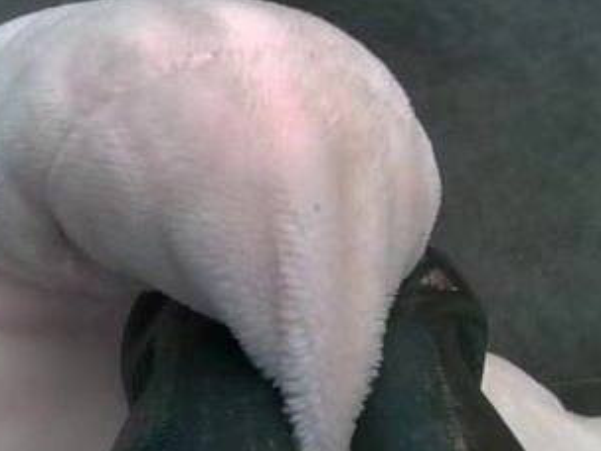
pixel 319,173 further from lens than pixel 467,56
No.
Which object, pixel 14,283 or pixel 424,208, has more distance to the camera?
Pixel 14,283.
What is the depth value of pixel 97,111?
71 mm.
